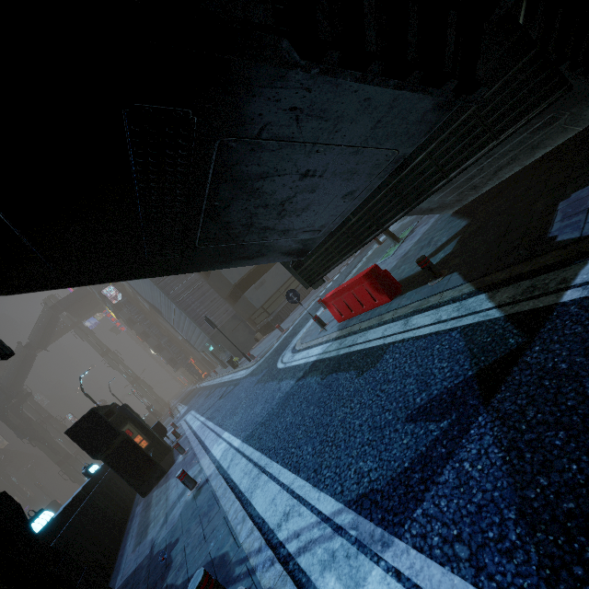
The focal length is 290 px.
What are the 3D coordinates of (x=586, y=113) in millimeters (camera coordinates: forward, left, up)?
(5781, -5736, 3550)

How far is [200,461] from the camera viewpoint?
363 inches

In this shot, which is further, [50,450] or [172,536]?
[50,450]

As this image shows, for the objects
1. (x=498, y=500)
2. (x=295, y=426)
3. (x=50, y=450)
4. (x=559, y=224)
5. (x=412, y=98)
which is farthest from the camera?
(x=50, y=450)

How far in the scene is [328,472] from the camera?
393 cm

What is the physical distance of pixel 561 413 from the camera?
2.28 meters

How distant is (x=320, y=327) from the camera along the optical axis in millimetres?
10398

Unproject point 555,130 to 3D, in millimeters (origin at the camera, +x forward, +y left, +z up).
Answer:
(6066, -5374, 3384)

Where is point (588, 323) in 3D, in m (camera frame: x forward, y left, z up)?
(2.71, -2.70, -0.27)

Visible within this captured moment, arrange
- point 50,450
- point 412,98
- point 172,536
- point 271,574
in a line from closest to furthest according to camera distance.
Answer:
point 412,98 → point 271,574 → point 172,536 → point 50,450

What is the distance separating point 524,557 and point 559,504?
39cm

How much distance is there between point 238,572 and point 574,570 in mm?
3684

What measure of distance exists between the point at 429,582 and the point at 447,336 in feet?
9.52

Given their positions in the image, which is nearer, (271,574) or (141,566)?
(271,574)

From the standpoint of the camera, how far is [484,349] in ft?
11.4

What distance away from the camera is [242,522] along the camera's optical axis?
4.55 meters

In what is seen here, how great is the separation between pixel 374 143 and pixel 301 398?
5445mm

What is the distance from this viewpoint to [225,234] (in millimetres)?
4469

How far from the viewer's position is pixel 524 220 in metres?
5.14

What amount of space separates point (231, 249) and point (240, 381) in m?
12.0

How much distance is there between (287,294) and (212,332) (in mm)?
15796

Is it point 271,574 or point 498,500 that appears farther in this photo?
point 271,574

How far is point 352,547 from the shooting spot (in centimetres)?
277
